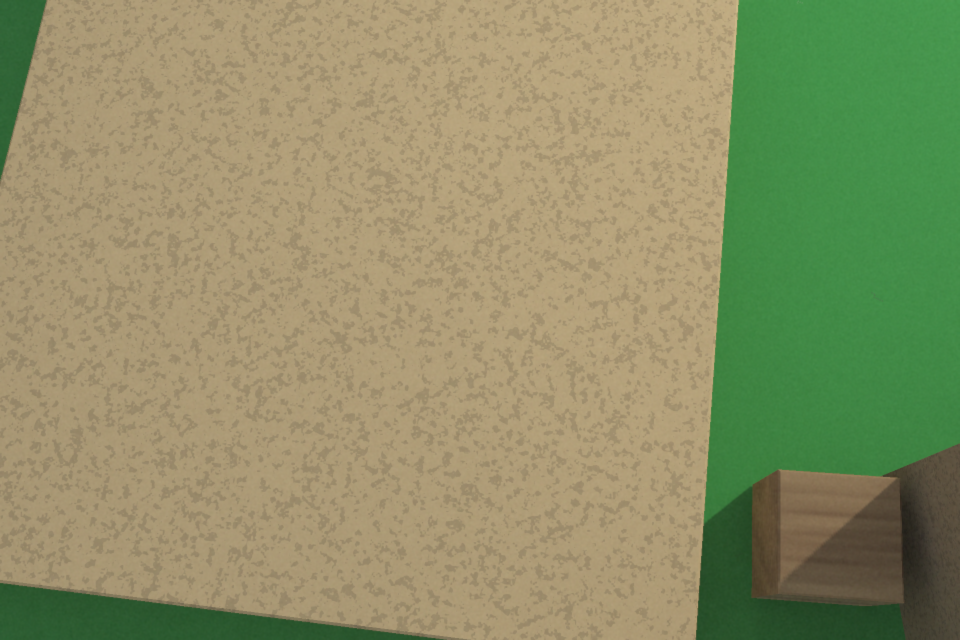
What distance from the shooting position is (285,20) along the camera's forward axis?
35.9 centimetres

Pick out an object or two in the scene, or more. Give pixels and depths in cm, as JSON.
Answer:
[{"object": "block", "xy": [827, 538], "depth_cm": 31.9}]

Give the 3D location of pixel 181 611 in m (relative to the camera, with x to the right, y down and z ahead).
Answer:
(-0.094, 0.092, 0.351)

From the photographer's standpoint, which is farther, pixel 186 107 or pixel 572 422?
pixel 186 107

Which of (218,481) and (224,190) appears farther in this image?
(224,190)

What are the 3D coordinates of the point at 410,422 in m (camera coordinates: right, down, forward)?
(-0.020, 0.030, 0.322)

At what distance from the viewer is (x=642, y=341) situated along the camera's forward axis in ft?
1.075

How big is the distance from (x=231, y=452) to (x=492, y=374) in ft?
0.257

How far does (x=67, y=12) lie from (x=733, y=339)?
0.243 meters

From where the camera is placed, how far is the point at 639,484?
12.46 inches

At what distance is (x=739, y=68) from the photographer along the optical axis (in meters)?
0.399

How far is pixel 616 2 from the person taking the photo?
1.176 feet

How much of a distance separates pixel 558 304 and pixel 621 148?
54 millimetres

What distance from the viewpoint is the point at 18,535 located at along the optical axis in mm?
315

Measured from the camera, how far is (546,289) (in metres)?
0.333

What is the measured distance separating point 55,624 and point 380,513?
0.118 m

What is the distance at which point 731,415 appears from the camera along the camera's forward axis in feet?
1.198

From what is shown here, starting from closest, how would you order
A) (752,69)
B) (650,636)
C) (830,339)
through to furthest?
(650,636), (830,339), (752,69)
